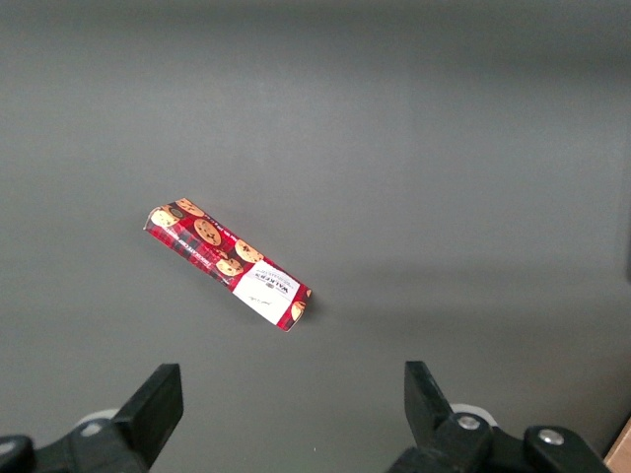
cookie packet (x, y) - x=228, y=265
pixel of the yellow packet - no yellow packet in this image
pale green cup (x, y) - not found
